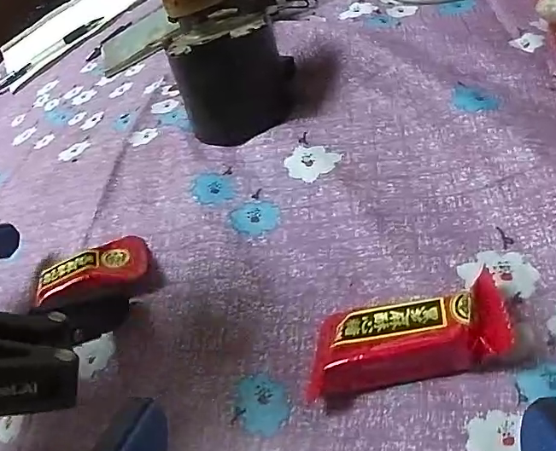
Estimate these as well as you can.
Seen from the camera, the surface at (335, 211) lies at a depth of 22 cm.
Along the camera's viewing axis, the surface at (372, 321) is 16 cm out.
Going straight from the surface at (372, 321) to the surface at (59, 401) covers 11 cm.
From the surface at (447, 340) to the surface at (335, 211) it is 9 cm.
